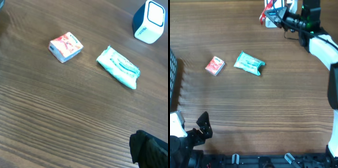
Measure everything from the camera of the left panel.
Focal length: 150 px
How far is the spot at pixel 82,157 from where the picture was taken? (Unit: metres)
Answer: 0.276 m
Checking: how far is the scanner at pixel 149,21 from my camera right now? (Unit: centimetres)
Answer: 54.0 cm
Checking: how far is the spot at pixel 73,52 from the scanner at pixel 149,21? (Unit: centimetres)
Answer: 33.4 cm
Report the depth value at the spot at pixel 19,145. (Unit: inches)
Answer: 9.1 in
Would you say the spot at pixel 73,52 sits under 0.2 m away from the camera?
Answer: No
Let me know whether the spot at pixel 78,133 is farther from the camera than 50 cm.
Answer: No
